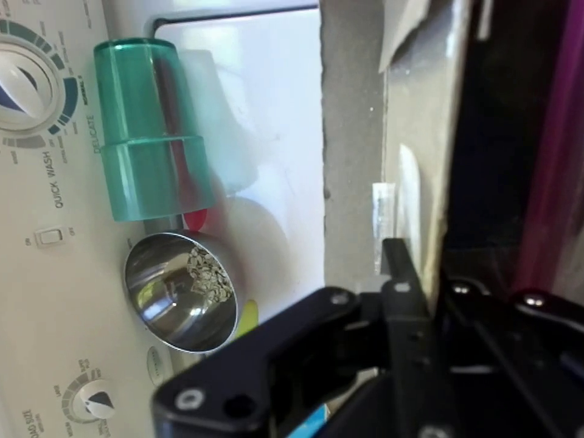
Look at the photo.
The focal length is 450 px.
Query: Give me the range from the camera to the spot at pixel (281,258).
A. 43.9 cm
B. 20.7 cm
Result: A
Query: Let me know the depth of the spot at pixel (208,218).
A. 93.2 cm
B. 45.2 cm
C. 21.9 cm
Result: B
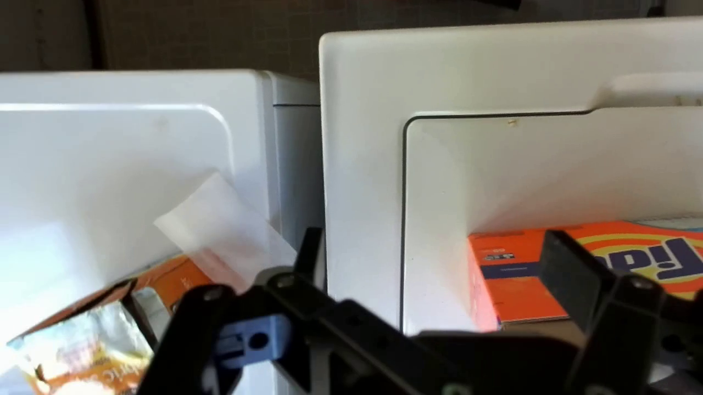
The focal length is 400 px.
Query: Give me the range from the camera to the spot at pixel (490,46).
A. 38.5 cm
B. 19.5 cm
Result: A
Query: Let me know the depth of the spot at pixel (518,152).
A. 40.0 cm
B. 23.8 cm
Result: A
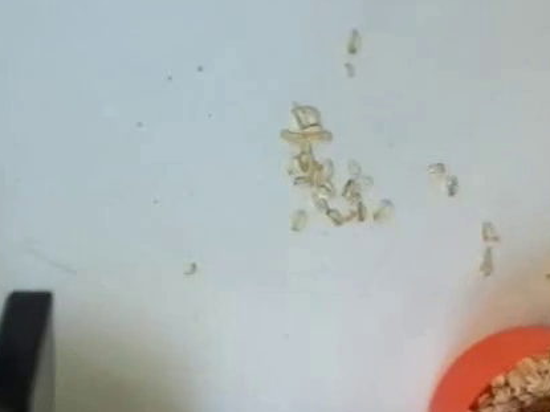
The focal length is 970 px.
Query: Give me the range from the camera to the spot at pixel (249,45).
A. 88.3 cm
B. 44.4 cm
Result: B
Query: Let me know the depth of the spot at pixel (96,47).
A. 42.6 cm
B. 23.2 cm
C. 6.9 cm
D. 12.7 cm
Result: A
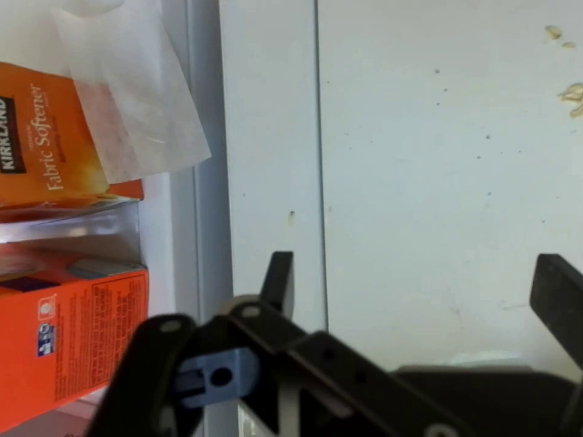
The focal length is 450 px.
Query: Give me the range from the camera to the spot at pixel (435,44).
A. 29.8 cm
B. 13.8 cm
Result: A
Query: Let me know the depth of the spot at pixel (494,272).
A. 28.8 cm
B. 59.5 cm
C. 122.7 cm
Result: A
